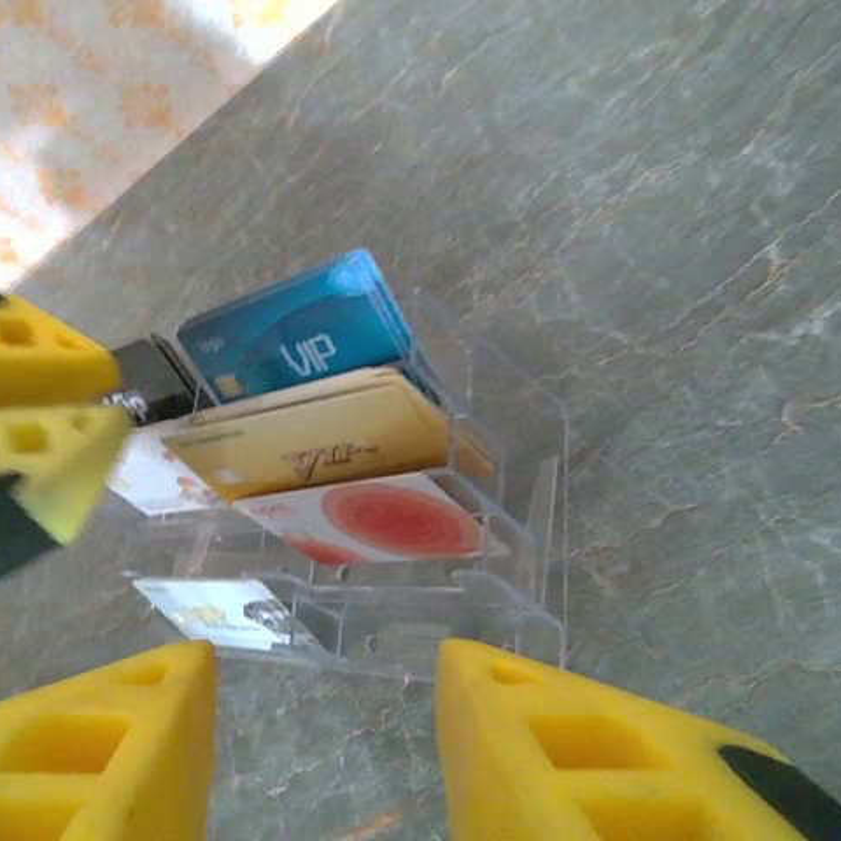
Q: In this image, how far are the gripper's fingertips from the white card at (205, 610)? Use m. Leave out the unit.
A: 0.23
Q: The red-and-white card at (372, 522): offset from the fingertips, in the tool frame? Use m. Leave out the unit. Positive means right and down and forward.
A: 0.02, 0.06, 0.13
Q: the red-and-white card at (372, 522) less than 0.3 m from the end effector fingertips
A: Yes.
